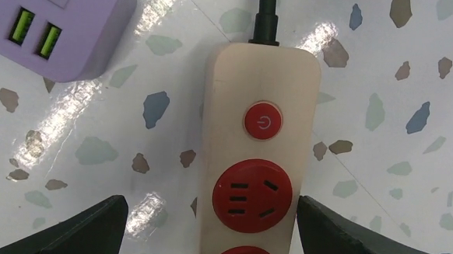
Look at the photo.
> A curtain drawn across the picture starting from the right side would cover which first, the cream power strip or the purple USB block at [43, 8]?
the cream power strip
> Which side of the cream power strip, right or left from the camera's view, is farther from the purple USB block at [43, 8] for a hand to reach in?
right
